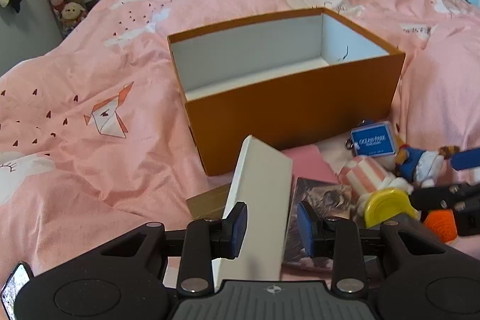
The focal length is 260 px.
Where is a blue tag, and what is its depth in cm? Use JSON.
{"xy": [373, 140], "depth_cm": 29.6}
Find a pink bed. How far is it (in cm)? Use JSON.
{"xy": [77, 128], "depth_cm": 36.0}
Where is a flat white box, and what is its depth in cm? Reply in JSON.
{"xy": [261, 191], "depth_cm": 23.9}
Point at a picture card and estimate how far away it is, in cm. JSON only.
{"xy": [322, 202], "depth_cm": 24.8}
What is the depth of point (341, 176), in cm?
29.7
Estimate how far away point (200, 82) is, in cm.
46.2
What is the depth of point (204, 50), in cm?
42.3
